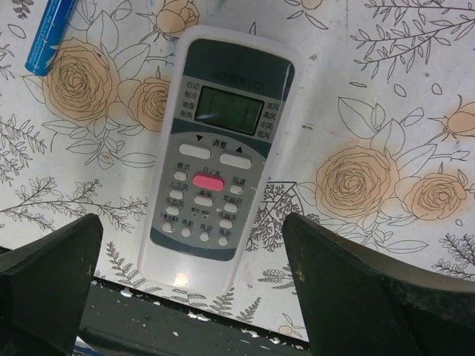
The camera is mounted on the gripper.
How big is the sideways gap from the hand to the blue battery, and which way? (Unit: meters) Roughly is fine.

0.06 m left

Can you see if the remote control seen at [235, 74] is left of the fingertips?

no

Tool tip moves 0.12 m along its heading. Still short of the blue battery afterwards?

no

